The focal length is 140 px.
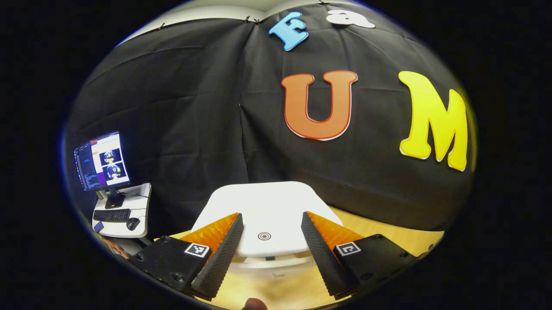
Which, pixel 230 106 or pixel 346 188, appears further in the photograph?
pixel 230 106

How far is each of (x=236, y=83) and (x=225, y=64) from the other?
0.158 metres

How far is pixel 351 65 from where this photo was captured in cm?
32.3

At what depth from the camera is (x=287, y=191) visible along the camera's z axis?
260mm

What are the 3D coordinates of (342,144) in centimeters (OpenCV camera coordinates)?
(22.5, -5.3, 42.8)

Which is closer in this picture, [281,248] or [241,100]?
[281,248]

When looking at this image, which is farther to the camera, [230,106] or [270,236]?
[230,106]

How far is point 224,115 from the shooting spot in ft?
2.240

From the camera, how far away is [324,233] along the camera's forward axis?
3.80 inches

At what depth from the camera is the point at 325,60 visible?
38.0cm

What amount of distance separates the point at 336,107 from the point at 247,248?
0.490 m

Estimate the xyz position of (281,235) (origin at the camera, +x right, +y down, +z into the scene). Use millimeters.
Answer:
(7, 107, 145)

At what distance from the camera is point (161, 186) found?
2.096 ft

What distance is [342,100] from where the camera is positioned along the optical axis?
38.9 cm

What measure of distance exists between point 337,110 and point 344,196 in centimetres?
36.0

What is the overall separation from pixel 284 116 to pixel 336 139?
0.244 m

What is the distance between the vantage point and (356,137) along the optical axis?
0.387 m
